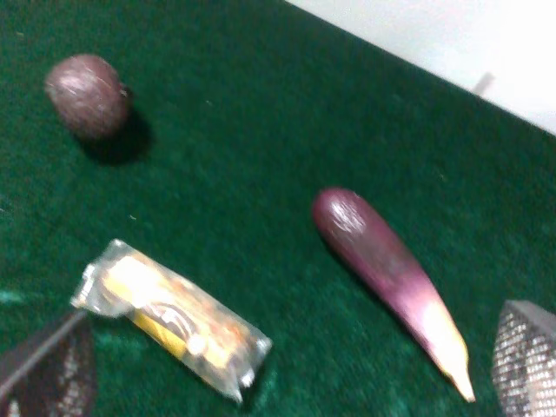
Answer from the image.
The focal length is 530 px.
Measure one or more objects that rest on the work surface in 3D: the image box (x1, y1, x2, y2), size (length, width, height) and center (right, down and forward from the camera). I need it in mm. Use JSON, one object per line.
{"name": "wrapped snack bar", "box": [71, 240, 272, 403], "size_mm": [134, 50, 33], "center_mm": [-71, 74, 360]}
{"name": "dark purple round fruit", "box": [45, 55, 131, 140], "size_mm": [50, 49, 60], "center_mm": [-137, -75, 398]}
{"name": "purple eggplant", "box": [313, 188, 475, 402], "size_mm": [174, 36, 43], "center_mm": [87, 59, 384]}

